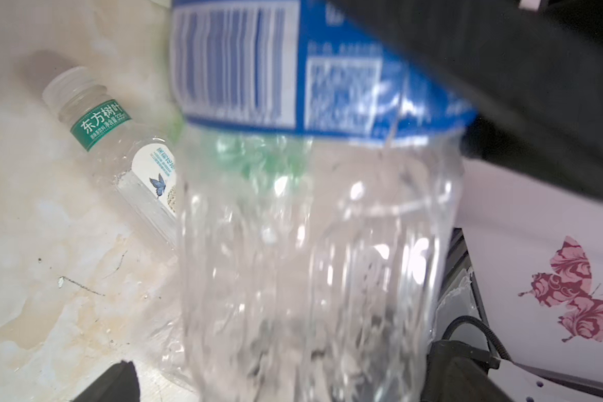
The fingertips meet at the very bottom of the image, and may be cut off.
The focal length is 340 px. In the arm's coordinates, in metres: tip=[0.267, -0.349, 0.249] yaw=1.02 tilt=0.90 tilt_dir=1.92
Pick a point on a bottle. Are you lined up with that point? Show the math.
Bottle: pixel (133, 163)
Going straight down, the gripper lands at: (103, 304)
Error right in the image ≈ 0.001 m
Error up in the image ≈ 0.097 m
Image right, in the arm's axes = (cos(yaw), sin(yaw)) = (cos(1.02), sin(1.02)) = (0.523, 0.852)
Image up, in the arm's axes = (-sin(yaw), cos(yaw)) = (-0.852, 0.523)
Move = error right × image right + error up × image up = 0.001 × (0.523, 0.852) + 0.097 × (-0.852, 0.523) = (-0.082, 0.052) m
New position = tip + move = (0.267, -0.349) + (-0.082, 0.052) = (0.185, -0.297) m
Distance to move = √((-0.082)² + 0.052²) = 0.097 m
Lined up (within 0.02 m)? 0.097 ≥ 0.02, so no
